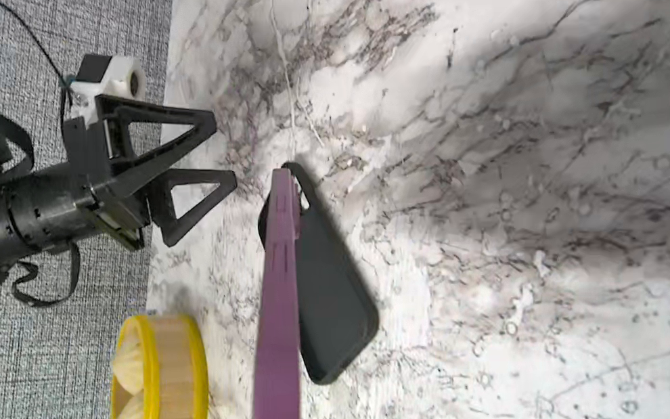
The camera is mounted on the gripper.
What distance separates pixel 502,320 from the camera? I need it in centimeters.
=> Approximately 22 cm.
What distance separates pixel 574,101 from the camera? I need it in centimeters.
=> Approximately 20 cm.
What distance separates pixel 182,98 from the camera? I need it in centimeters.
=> Approximately 62 cm.
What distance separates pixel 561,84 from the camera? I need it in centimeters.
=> Approximately 21 cm.
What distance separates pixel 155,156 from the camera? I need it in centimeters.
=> Approximately 30 cm.
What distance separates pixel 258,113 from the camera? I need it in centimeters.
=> Approximately 43 cm.
